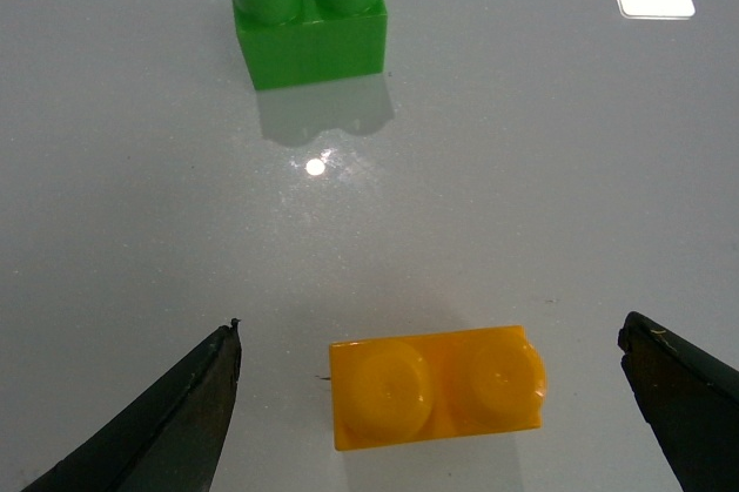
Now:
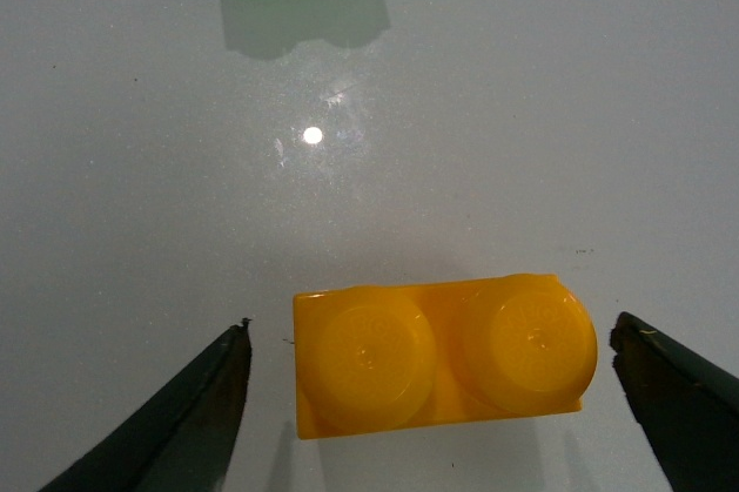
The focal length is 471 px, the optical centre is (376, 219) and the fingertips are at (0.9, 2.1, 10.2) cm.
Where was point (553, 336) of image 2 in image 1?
[513, 374]
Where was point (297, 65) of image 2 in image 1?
[318, 150]
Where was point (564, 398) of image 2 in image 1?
[524, 418]
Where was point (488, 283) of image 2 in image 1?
[470, 334]
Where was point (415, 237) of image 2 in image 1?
[417, 290]
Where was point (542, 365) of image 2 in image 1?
[506, 394]
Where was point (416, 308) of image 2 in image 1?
[418, 353]
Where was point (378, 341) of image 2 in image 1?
[394, 378]
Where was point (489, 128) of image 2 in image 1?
[475, 199]
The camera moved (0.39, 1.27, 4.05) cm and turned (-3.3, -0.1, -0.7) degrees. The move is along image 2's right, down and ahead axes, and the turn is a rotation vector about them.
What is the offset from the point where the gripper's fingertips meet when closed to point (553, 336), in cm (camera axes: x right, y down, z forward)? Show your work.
In image 1: (513, 374)
Lens distortion: small
Corrected for the turn = (513, 374) rotated by (3.3, 0.1, 0.7) degrees = (510, 346)
Shift in x = 510 − 553 = -43 px
Pixels from centre = 510 − 376 = 134 px
Depth = (focal length × move right − pixels from centre × move ahead) / shift = (471 × 0.39 − 134 × 4.05) / (-43) = (183.69 − 542.7) / (-43) = -359.01 / (-43) = 8.3 cm
Right of the camera = (x − centre x) × depth / focal length = (553 − 376) × 8.3 / 471 = 3.1 cm
Down from the camera = (y − centre y) × depth / focal length = (336 − 219) × 8.3 / 471 = 2.1 cm
Offset = (right, down, depth) − fingertips = (3.1, 2.1, 8.3) − (0.9, 2.1, 10.2) = (2.2, 0.0, -1.9) cm
Is that point where the fingertips would close? maybe
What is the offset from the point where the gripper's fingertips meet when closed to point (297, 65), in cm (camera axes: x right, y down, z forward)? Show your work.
In image 1: (318, 150)
Lens distortion: small
Corrected for the turn = (318, 150) rotated by (3.3, 0.1, 0.7) degrees = (319, 121)
Shift in y = 121 − 65 = 56 px
Pixels from centre = 121 − 219 = -98 px
Depth = (focal length × move down − pixels from centre × move ahead) / shift = (471 × 1.27 − (-98) × 4.05) / 56 = (598.17 − (-396.9)) / 56 = 995.07 / 56 = 17.8 cm
Right of the camera = (x − centre x) × depth / focal length = (297 − 376) × 17.8 / 471 = -3.0 cm
Down from the camera = (y − centre y) × depth / focal length = (65 − 219) × 17.8 / 471 = -5.8 cm
Offset = (right, down, depth) − fingertips = (-3.0, -5.8, 17.8) − (0.9, 2.1, 10.2) = (-3.9, -7.9, 7.6) cm
Is that point where the fingertips would close? no
